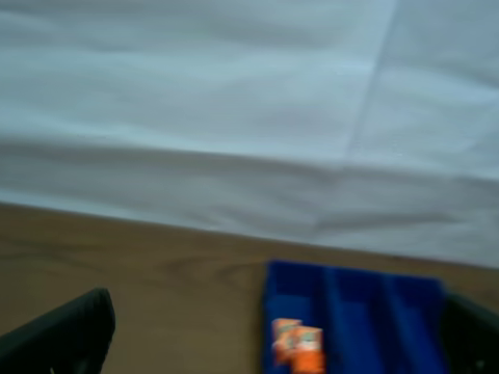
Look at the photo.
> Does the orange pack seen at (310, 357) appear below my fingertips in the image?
Yes.
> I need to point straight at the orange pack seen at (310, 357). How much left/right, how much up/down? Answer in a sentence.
Correction is 4.1 centimetres right and 34.3 centimetres down.
